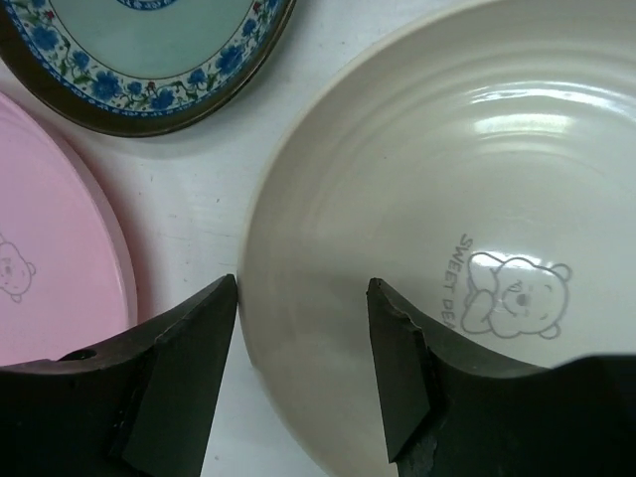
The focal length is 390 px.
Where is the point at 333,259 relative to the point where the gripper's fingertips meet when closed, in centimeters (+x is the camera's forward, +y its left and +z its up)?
(0.8, -1.2, 1.0)

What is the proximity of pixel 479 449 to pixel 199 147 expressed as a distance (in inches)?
5.89

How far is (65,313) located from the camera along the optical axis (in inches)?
8.03

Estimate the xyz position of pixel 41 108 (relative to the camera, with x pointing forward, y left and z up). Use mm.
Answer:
(180, 130, 64)

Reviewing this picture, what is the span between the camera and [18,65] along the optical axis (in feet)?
0.539

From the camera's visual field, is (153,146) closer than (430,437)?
No

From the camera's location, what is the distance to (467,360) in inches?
2.96

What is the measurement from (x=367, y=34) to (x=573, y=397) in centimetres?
13.5

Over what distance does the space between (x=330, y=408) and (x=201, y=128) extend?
13.0cm

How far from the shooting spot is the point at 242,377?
0.624 ft

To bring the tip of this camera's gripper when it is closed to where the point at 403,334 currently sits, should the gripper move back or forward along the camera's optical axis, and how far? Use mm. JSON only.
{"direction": "back", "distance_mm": 55}

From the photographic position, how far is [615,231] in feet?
0.424

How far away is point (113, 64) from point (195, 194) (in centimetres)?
6.3

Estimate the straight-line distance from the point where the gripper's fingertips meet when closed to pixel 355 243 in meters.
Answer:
0.027

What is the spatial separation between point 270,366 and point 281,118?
0.100 metres

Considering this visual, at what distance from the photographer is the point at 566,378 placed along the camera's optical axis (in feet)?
0.131

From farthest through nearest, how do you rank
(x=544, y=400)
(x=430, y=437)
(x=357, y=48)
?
(x=357, y=48) > (x=430, y=437) > (x=544, y=400)

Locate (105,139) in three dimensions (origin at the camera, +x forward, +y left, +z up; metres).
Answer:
(0.176, 0.097, 0.048)

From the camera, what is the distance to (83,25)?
16.3cm

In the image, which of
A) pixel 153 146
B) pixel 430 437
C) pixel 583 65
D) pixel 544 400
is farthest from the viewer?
pixel 153 146

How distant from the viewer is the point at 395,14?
0.440 feet

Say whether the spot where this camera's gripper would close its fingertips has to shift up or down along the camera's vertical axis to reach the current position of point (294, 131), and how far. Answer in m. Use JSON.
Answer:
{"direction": "up", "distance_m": 0.056}

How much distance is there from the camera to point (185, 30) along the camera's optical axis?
152mm

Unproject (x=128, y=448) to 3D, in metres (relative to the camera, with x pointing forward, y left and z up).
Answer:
(0.068, 0.033, -0.036)

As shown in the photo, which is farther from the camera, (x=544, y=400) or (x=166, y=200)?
(x=166, y=200)

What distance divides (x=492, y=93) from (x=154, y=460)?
140mm
